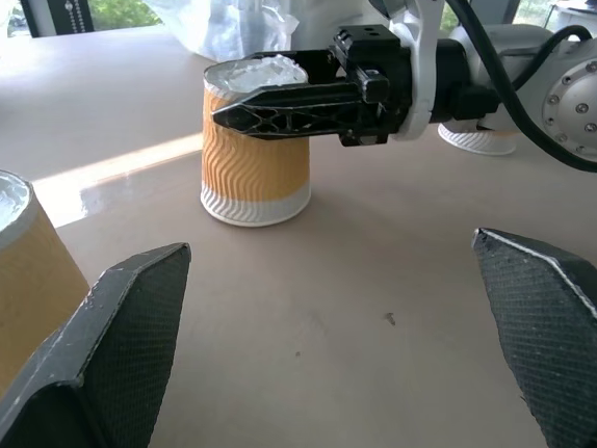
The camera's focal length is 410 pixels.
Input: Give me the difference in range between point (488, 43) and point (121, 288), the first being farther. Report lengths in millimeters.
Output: Approximately 126 mm
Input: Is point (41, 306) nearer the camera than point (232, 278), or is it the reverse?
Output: Point (41, 306)
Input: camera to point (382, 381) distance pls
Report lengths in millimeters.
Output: Approximately 179 mm
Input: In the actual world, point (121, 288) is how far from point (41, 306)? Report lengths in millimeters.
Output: Approximately 89 mm
